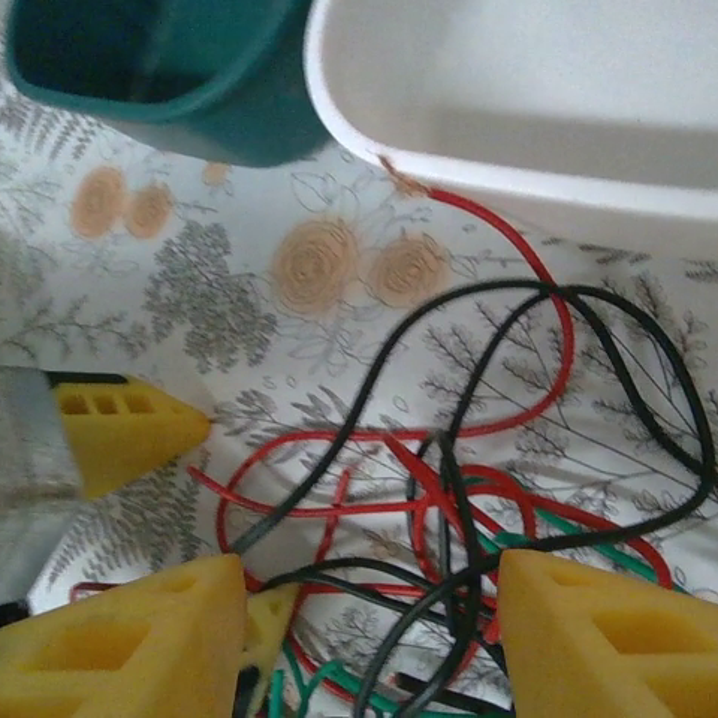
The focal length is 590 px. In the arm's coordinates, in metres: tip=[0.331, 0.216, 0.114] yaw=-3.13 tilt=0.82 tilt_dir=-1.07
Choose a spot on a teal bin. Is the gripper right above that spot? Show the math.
Teal bin: pixel (222, 48)
Where the gripper would land: (516, 545)
Offset right in the image ≈ -0.119 m
Offset up in the image ≈ 0.228 m
Image right, in the arm's axes = (cos(yaw), sin(yaw)) = (cos(-3.13), sin(-3.13)) = (-1.000, -0.012)
Image up, in the arm's axes = (-sin(yaw), cos(yaw)) = (0.012, -1.000)
Move = offset right × image right + offset up × image up = -0.119 × (-1.000, -0.012) + 0.228 × (0.012, -1.000) = (0.122, -0.227) m
New position = tip + move = (0.331, 0.216) + (0.122, -0.227) = (0.453, -0.011) m
Length of the move = √(0.122² + (-0.227)²) = 0.258 m
Lined up (within 0.02 m)? 0.258 ≥ 0.02, so no
